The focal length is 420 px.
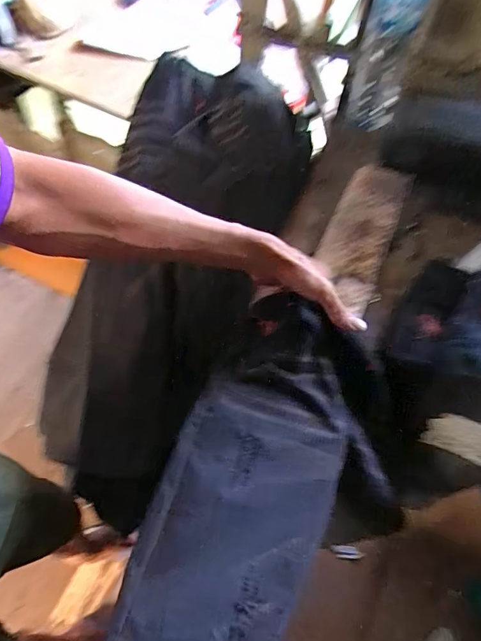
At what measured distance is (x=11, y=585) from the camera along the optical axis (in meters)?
1.16

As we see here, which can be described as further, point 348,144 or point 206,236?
point 348,144

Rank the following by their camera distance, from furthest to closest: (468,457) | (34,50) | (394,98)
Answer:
(34,50)
(394,98)
(468,457)

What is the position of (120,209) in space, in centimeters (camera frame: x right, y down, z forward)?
(-10.7, -9.6, 37.3)

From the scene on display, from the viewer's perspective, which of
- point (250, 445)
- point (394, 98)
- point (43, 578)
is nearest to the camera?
point (250, 445)

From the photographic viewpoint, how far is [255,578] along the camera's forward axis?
0.41 metres

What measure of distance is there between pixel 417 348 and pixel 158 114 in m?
0.70

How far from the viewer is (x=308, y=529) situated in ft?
1.39

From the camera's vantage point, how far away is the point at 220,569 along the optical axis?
0.41 m

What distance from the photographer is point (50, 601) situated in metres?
1.14

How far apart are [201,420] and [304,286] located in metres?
0.20

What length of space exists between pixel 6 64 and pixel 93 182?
1.68 meters

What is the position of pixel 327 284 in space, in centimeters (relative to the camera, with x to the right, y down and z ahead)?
(9.9, -3.9, 48.5)

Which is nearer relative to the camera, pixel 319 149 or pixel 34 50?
pixel 319 149

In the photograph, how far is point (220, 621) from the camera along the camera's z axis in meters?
0.38

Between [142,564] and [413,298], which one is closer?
[142,564]

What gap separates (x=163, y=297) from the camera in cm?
84.0

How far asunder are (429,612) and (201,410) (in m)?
1.09

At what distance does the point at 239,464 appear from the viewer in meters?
0.46

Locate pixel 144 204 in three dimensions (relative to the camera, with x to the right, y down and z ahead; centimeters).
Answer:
(-8.9, -10.5, 38.8)

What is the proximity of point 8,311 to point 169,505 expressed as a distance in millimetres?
1569

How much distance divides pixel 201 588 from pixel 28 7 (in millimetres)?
2037

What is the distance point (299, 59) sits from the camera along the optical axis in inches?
43.47
